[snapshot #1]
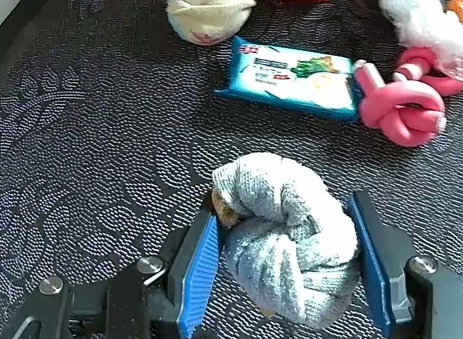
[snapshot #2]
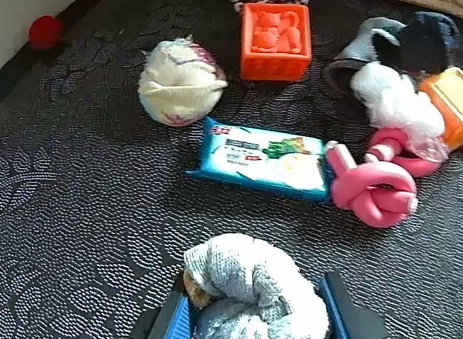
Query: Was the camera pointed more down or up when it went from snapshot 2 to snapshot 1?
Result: down
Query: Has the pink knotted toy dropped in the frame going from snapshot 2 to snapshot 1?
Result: no
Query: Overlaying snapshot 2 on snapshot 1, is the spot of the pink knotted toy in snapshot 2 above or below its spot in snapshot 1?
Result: below
